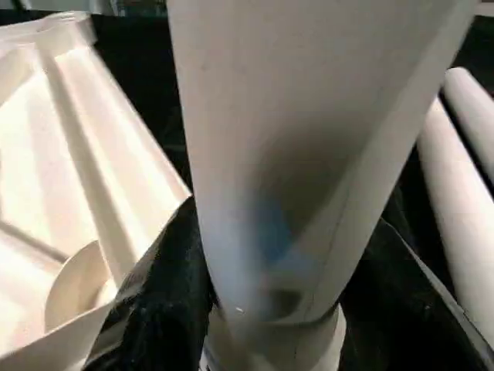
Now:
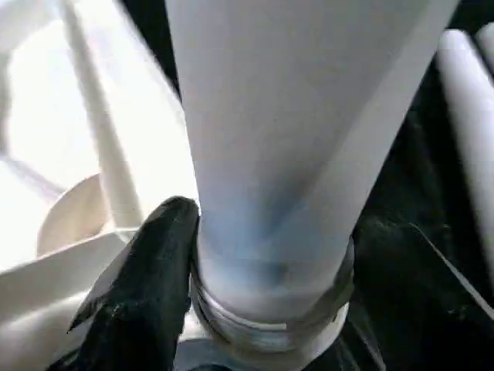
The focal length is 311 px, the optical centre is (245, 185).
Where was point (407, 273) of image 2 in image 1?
on the gripper
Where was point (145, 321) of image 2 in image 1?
on the gripper
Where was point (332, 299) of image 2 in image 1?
on the gripper
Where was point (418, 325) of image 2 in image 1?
on the gripper
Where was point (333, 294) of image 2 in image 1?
on the gripper
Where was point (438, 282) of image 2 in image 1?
on the gripper
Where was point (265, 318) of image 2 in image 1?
out of view
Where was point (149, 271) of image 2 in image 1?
on the gripper
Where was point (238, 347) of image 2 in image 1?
out of view
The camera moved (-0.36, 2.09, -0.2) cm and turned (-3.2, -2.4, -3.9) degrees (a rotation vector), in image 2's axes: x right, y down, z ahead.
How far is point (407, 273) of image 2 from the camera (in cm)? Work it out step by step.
Match in image 1: it moves with the camera, so can't triangulate
Depth ≈ 6.8 cm
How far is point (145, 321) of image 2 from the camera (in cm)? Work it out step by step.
Match in image 1: it moves with the camera, so can't triangulate
Depth ≈ 6.0 cm
